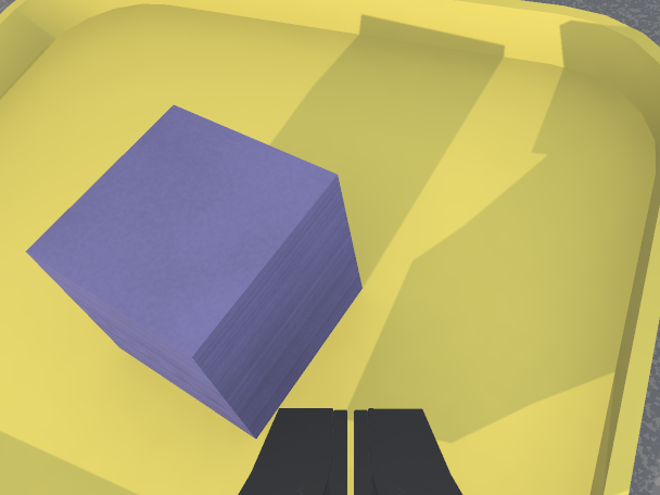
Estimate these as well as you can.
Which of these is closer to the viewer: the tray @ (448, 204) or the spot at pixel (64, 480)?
the spot at pixel (64, 480)

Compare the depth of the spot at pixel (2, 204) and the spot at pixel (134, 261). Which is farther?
the spot at pixel (2, 204)

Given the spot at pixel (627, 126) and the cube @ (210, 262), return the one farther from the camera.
the spot at pixel (627, 126)

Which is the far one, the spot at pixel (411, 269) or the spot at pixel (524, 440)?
the spot at pixel (411, 269)

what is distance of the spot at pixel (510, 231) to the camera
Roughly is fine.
0.14 meters

